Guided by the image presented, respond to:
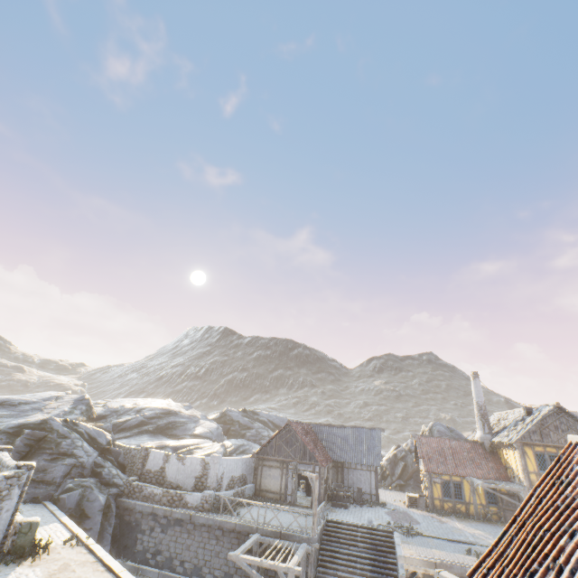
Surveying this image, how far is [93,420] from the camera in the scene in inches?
1197

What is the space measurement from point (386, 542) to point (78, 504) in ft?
64.1

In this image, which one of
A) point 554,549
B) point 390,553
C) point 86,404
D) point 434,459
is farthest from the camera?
point 86,404

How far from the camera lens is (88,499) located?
18547 millimetres

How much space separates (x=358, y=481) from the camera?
2644 cm

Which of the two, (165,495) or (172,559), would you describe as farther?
(165,495)

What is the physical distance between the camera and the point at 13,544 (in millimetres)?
11469

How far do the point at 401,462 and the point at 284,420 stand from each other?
18333 mm

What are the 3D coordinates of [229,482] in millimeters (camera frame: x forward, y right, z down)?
(21719, -4446, 14558)

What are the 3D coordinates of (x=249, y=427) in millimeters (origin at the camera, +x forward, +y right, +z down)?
(41281, -5612, 19802)

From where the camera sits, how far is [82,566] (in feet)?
37.0

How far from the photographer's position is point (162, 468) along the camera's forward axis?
2153cm

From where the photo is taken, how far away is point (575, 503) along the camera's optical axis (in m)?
5.83

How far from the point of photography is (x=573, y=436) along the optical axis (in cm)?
731

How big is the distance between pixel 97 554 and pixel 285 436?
1468 centimetres

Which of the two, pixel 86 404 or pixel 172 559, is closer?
pixel 172 559

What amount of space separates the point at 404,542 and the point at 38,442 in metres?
24.8

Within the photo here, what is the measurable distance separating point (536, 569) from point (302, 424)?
957 inches

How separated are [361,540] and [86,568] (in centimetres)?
1528

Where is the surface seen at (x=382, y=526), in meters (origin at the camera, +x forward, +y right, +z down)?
(19.56, 6.33, 16.05)

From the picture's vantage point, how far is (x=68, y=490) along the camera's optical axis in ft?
60.2

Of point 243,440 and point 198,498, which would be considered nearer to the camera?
point 198,498

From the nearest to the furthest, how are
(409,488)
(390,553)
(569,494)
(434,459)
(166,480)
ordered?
(569,494) < (390,553) < (166,480) < (434,459) < (409,488)
